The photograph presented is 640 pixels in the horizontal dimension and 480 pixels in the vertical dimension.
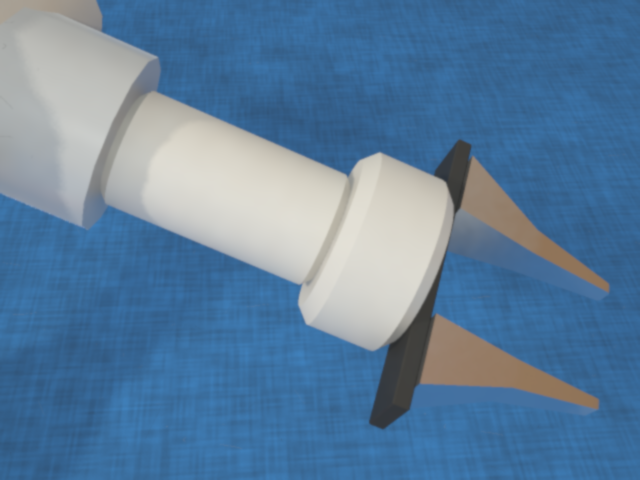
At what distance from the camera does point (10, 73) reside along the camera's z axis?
0.775 feet

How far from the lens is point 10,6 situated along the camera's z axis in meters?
0.246

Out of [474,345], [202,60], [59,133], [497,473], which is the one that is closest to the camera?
[59,133]

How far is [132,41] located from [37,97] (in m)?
0.827

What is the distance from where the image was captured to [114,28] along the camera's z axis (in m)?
1.042

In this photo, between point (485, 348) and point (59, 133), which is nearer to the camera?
point (59, 133)

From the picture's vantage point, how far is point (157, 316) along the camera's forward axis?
687 mm

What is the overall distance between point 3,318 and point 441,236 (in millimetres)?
535

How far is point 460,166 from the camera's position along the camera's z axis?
297mm

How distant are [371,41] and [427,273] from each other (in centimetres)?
83.7

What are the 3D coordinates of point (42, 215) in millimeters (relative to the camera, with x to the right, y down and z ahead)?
(-276, -24, 775)

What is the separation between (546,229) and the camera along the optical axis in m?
0.785

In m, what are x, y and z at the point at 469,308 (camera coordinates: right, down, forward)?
(0.135, 0.062, 0.706)

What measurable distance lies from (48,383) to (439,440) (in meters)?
0.317

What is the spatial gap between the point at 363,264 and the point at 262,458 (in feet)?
1.253

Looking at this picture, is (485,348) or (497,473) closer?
(485,348)

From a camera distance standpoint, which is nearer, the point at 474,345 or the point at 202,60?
the point at 474,345

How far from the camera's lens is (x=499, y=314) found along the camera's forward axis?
70.2 centimetres

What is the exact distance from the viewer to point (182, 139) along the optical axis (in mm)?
254

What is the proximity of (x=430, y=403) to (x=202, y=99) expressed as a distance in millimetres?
721

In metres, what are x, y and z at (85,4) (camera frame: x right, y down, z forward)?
(-0.084, -0.084, 0.279)

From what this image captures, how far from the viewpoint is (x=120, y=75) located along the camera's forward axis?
245 mm

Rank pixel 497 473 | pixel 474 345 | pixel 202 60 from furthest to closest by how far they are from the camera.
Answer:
1. pixel 202 60
2. pixel 497 473
3. pixel 474 345
